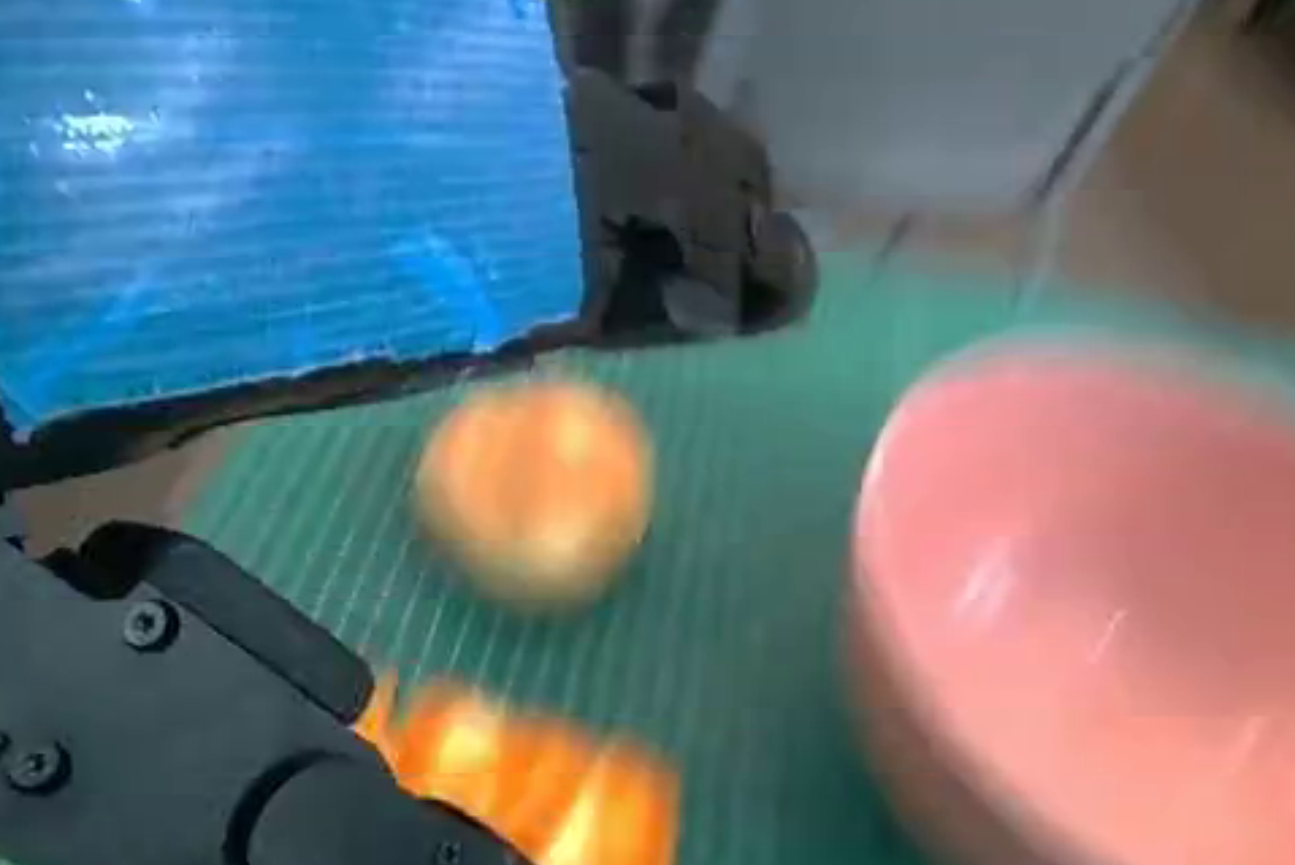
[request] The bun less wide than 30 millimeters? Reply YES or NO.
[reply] NO
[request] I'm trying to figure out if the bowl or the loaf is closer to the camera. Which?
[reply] loaf
